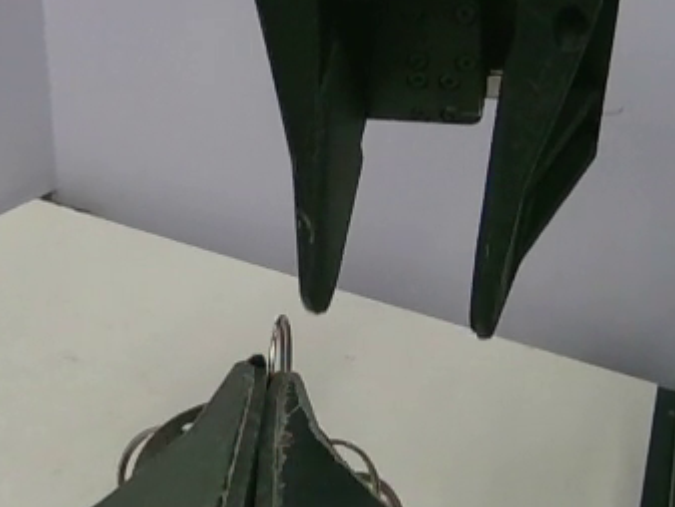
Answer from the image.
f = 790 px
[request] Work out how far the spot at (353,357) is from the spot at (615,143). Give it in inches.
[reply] 11.5 inches
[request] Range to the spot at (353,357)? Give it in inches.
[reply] 27.2 inches
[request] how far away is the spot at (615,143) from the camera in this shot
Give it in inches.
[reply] 27.3 inches
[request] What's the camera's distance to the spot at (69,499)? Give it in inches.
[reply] 19.9 inches
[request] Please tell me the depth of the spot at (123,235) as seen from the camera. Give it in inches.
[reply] 33.7 inches
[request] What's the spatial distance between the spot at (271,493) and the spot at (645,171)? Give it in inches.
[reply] 26.4 inches
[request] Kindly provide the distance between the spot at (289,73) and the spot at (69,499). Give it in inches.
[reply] 15.6 inches
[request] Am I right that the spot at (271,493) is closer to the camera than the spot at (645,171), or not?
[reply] Yes
